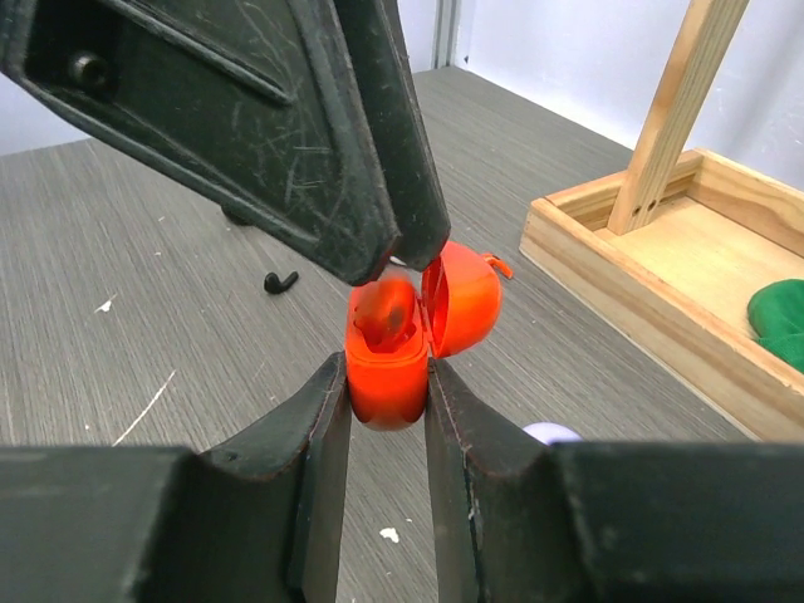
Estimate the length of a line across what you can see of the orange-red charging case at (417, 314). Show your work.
Actual size ≈ 4.6 cm
Edge pixels: (350, 396), (471, 250)
Size in the image = √((471 - 350)² + (396 - 250)²) = 190 px
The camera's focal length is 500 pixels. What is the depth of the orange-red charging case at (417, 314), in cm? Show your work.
Depth = focal length × actual size / size in the image = 500 × 4.6 / 190 = 12.1 cm
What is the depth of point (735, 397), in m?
0.310
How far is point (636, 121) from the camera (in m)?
0.625
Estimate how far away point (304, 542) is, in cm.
7.5
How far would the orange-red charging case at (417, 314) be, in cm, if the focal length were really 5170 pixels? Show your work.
Depth = focal length × actual size / size in the image = 5170 × 4.6 / 190 = 125.2 cm
